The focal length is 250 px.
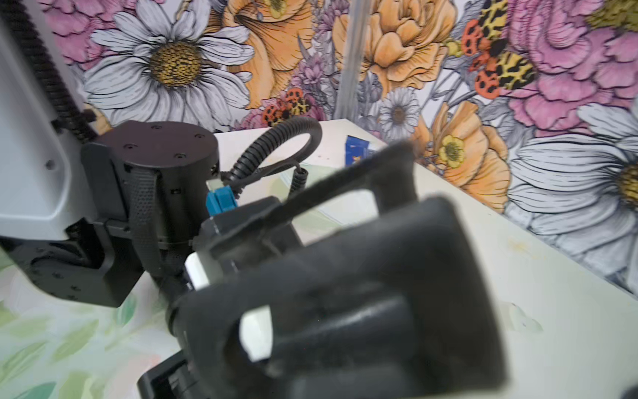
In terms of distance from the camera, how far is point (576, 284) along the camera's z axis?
0.340m

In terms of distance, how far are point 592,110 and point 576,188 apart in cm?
10.3

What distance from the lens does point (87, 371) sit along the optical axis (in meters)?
0.194

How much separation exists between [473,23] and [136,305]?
63.1 centimetres

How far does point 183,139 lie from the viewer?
6.38 inches

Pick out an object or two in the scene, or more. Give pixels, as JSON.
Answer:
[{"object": "black microphone clip", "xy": [351, 302]}]

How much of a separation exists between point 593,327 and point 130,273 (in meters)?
0.479

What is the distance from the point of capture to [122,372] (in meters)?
0.196

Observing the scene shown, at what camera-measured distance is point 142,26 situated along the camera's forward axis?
456 millimetres

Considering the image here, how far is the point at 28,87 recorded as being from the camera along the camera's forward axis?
128 millimetres

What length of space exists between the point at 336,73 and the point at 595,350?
70.3cm

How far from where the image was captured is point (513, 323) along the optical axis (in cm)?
28.3

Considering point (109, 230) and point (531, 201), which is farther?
point (531, 201)

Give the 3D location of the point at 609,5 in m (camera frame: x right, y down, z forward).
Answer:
(0.358, -0.223, 0.328)

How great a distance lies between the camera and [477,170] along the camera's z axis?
497 millimetres

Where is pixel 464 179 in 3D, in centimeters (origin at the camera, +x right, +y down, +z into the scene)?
(29.8, -3.6, 52.1)

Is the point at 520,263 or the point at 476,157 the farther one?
the point at 476,157
